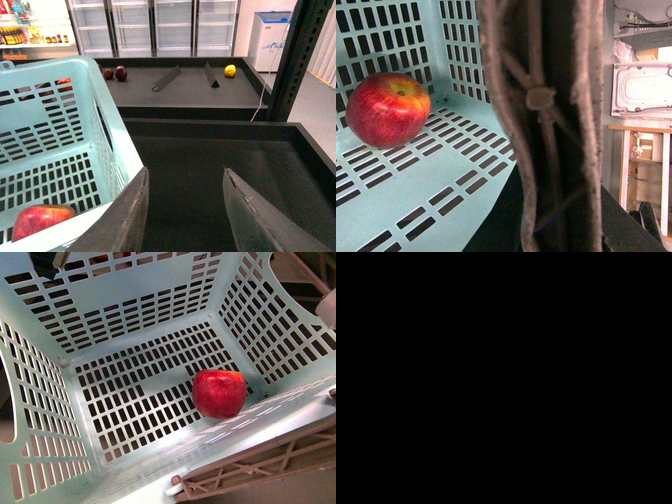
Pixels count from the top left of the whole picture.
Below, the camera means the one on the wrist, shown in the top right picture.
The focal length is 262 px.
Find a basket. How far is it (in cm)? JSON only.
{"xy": [390, 200], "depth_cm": 23.4}
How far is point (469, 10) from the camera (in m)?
0.30
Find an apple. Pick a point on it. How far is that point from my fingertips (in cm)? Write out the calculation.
Where the fingertips would meet: pixel (544, 153), depth ≈ 10.2 cm
Apple: pixel (387, 109), depth ≈ 24.0 cm
Ahead = object depth − fingertip depth = 24.0 − 10.2 = 13.8 cm
Right of the fingertips ≈ -13.2 cm
Down from the fingertips ≈ -1.1 cm
Straight-line distance = √(ahead² + right² + down²) = √(13.8² + (-13.2)² + (-1.1)²) = 19.1 cm
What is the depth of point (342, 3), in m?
0.26
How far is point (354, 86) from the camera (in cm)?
28.7
